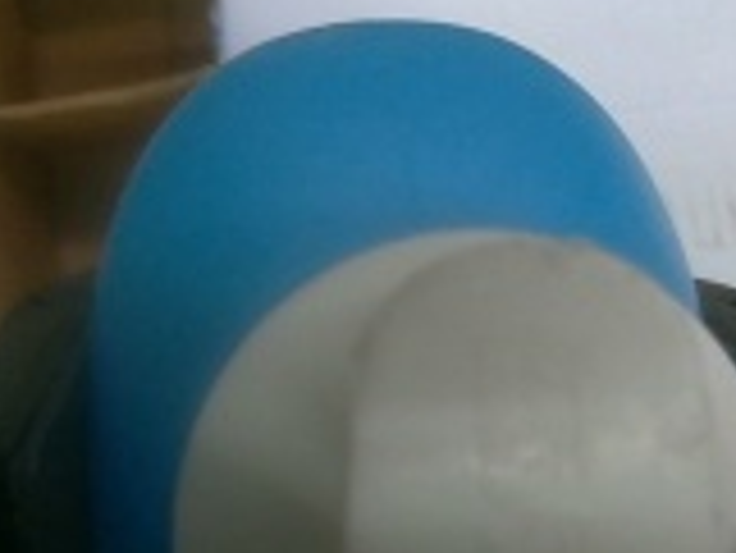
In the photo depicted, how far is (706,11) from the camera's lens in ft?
1.755

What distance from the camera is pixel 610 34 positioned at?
0.528 metres

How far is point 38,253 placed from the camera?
434mm

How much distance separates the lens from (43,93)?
1.598ft

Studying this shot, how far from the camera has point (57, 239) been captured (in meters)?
0.480

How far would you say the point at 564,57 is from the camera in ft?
1.723
